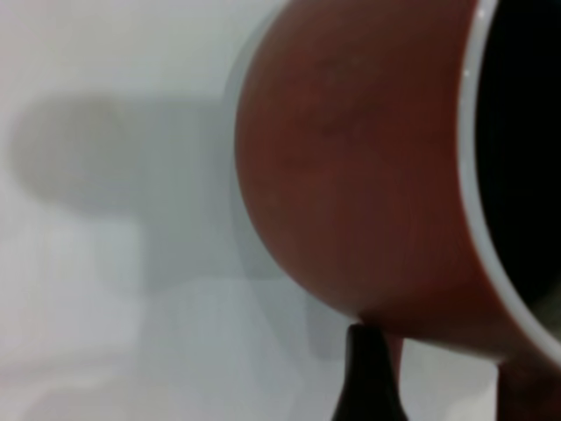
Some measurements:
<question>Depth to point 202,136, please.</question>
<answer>0.148 meters</answer>
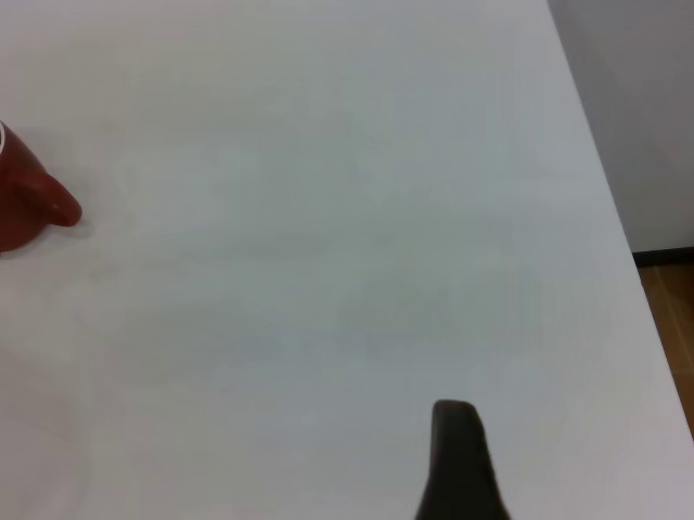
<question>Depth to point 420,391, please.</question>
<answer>0.477 meters</answer>
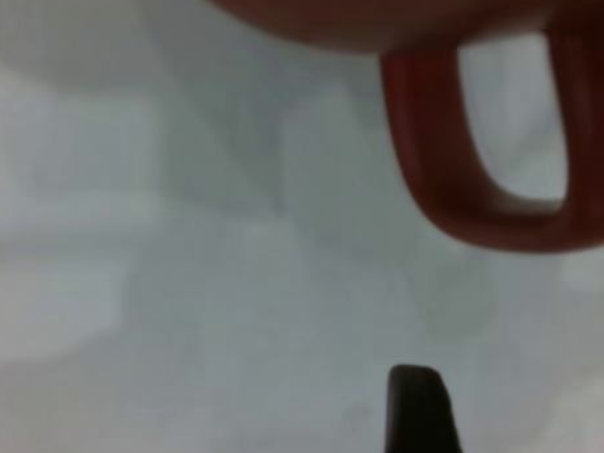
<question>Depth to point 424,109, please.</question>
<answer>0.171 meters</answer>
